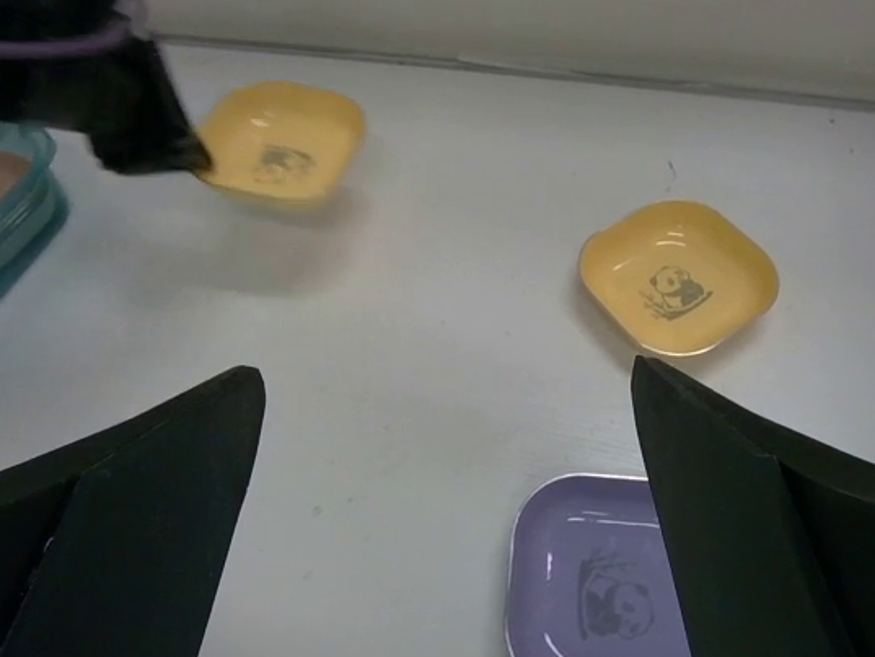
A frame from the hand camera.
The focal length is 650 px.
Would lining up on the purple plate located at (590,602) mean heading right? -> Yes
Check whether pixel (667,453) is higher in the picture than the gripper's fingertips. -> No
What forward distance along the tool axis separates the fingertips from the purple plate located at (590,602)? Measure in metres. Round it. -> 0.03 metres
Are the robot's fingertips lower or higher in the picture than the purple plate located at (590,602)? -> Higher
